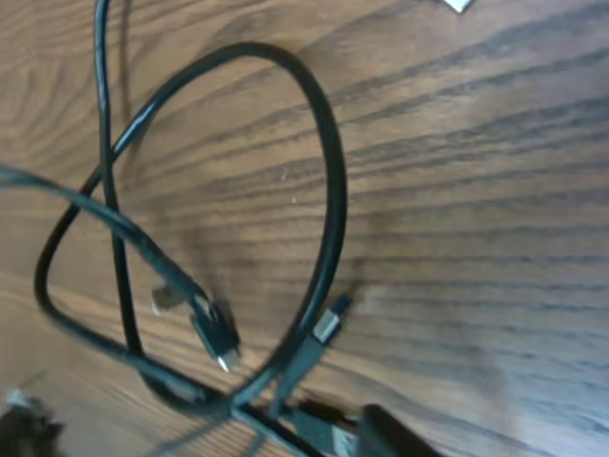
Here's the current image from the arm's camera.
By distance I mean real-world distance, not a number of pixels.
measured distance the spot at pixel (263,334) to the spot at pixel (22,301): 20.0 centimeters.
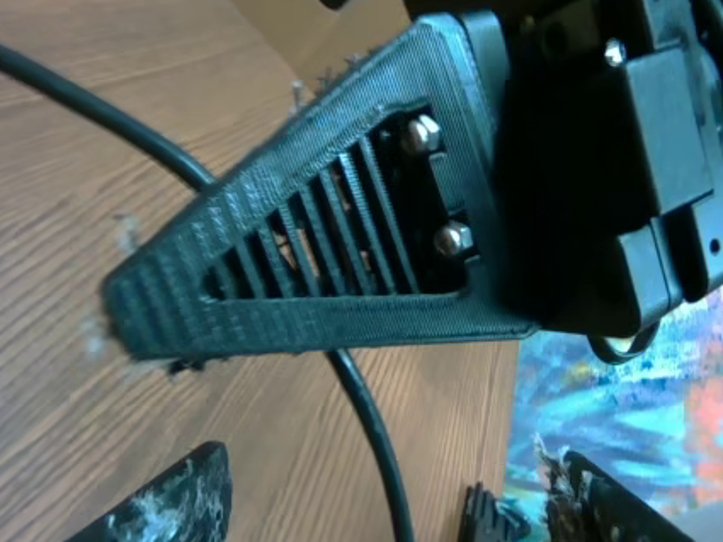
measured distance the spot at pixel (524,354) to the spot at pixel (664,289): 94.3 centimeters.
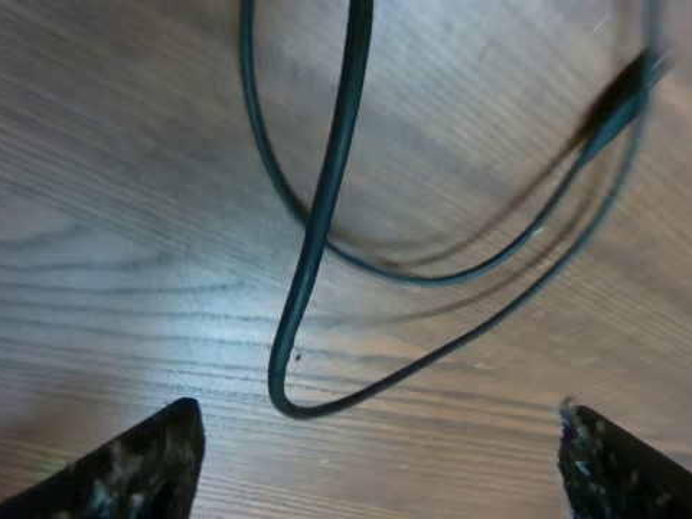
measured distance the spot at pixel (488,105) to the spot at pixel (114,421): 22.4 centimeters.
